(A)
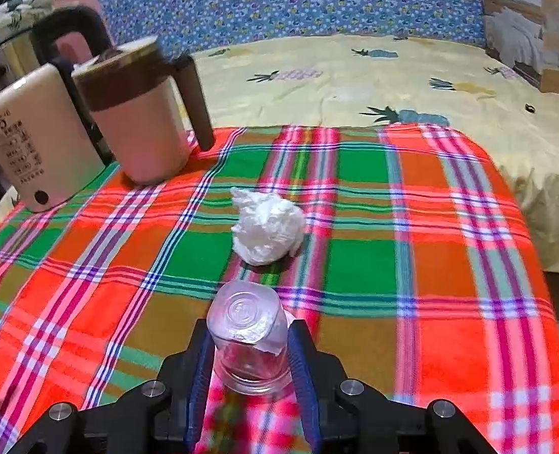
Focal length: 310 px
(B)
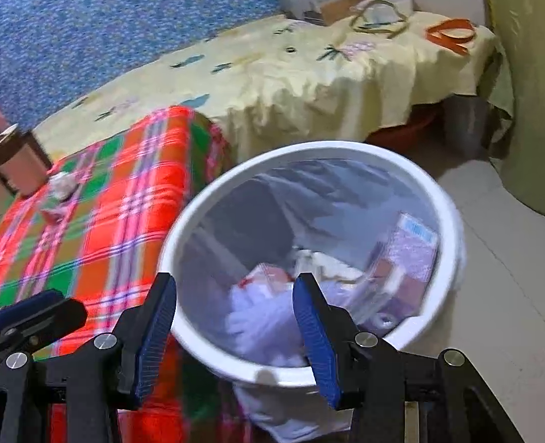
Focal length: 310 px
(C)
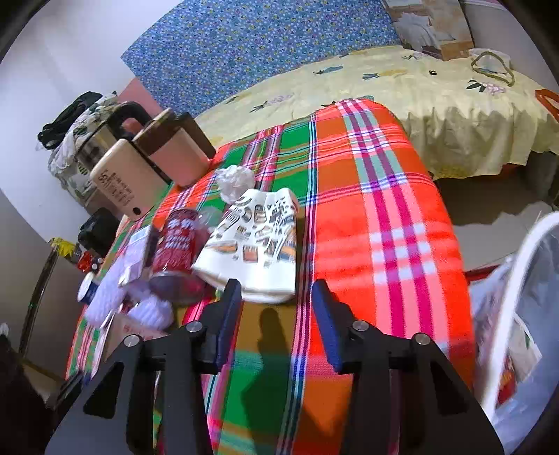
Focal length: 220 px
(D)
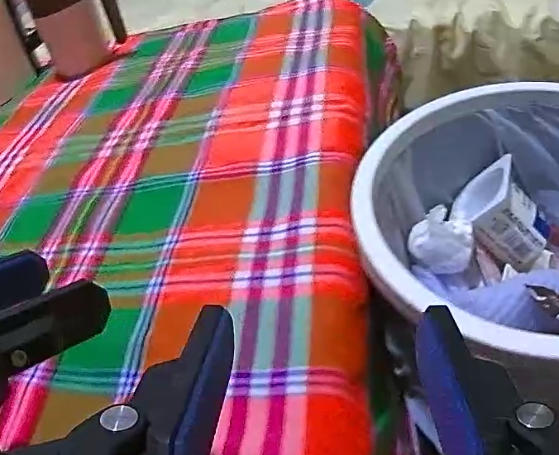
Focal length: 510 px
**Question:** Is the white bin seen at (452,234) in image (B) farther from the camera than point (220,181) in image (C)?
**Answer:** nope

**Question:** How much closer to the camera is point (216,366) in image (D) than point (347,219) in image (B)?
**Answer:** 9.3 inches

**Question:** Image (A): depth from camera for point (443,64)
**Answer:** 32.0 inches

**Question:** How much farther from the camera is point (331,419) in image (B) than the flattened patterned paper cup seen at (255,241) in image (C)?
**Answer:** 2.3 inches

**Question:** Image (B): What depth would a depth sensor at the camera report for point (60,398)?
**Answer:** 2.3 inches

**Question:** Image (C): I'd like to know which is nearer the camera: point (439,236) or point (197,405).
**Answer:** point (197,405)

